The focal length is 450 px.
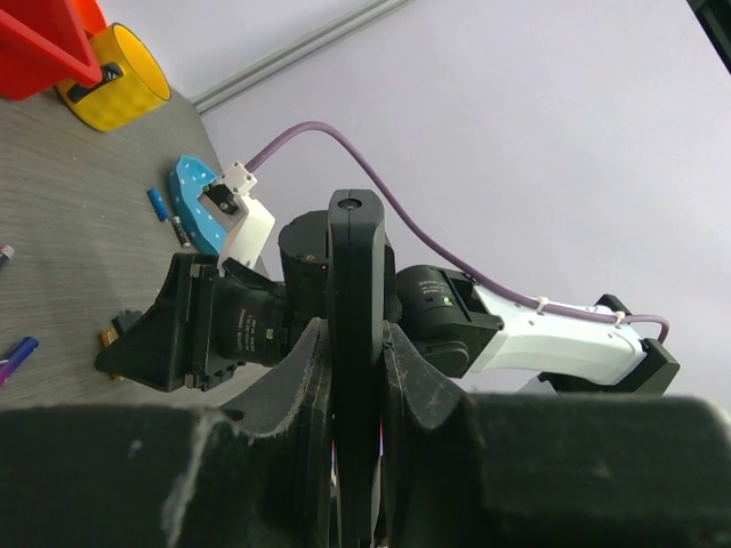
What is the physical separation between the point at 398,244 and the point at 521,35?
467 millimetres

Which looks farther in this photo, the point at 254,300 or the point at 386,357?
the point at 254,300

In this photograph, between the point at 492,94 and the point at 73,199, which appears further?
the point at 492,94

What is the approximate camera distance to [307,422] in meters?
0.066

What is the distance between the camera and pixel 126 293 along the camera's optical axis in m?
0.421

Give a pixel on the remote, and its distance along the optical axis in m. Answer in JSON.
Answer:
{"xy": [356, 285], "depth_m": 0.099}

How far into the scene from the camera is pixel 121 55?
1.453 feet

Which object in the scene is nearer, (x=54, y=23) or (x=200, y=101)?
(x=54, y=23)

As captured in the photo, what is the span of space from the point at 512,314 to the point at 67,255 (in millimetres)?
367

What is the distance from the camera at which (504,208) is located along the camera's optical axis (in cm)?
83.4

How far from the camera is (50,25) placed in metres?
0.392

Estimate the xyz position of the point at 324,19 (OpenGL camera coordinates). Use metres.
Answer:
(-0.081, 0.500, -0.867)

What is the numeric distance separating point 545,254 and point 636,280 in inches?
6.51

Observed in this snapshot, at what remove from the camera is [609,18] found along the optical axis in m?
0.835

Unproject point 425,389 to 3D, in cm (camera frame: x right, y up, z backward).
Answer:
(1.1, -2.2, -8.6)

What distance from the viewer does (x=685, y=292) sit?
2.576 feet

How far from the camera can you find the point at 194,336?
1.050 feet

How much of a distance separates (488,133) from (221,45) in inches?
20.35
